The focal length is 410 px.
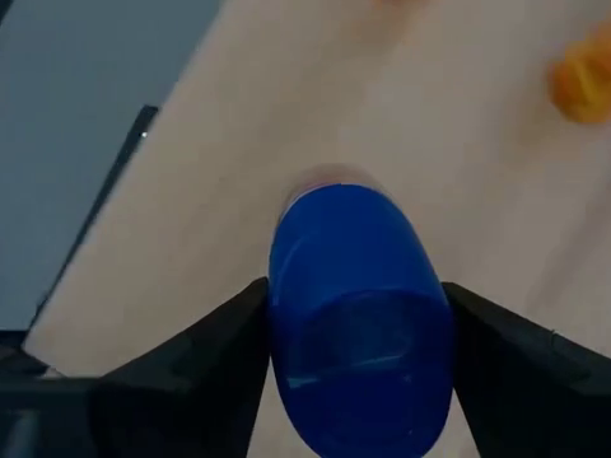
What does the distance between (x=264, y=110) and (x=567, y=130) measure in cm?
14.1

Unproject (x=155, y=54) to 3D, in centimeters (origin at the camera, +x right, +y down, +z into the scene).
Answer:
(-41.5, -48.6, 116.3)

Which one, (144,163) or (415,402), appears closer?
(415,402)

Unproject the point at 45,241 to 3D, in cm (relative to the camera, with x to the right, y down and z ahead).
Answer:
(-74.2, 3.5, 120.0)

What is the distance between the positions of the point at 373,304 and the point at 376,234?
0.75 inches

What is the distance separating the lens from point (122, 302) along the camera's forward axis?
0.648 feet

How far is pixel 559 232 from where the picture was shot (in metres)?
0.186

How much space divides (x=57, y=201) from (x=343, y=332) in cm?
132.6

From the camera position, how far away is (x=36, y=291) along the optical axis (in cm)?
120.5

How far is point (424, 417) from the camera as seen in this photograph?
82mm

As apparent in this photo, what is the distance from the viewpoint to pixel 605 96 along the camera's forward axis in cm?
16.2

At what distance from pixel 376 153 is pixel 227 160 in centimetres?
6.9

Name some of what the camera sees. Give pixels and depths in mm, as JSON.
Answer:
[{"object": "blue bottle", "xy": [357, 312], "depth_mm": 79}]

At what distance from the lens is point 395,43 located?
18.9cm

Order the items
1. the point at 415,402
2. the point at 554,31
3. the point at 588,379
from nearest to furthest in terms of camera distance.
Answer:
the point at 588,379, the point at 415,402, the point at 554,31

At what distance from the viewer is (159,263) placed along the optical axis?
0.645ft

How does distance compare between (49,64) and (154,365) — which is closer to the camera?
(154,365)

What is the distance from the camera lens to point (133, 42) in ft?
3.829
